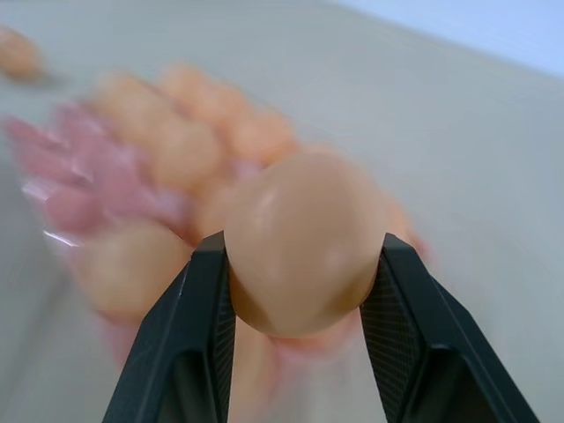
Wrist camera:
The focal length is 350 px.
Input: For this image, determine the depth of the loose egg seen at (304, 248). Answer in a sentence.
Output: In camera coordinates, the loose egg seen at (304, 248) has a depth of 71 millimetres.
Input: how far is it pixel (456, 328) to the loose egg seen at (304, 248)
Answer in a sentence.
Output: A string stretched from pixel (456, 328) to the loose egg seen at (304, 248) would measure 31 millimetres.
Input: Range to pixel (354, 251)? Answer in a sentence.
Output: The scene depth at pixel (354, 251) is 72 millimetres.
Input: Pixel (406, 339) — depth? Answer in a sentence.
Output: In camera coordinates, pixel (406, 339) has a depth of 63 millimetres.
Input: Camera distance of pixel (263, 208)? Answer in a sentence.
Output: Seen from the camera, pixel (263, 208) lies at a depth of 74 millimetres.
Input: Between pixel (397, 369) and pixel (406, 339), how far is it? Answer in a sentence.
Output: The distance from pixel (406, 339) to pixel (397, 369) is 8 millimetres.
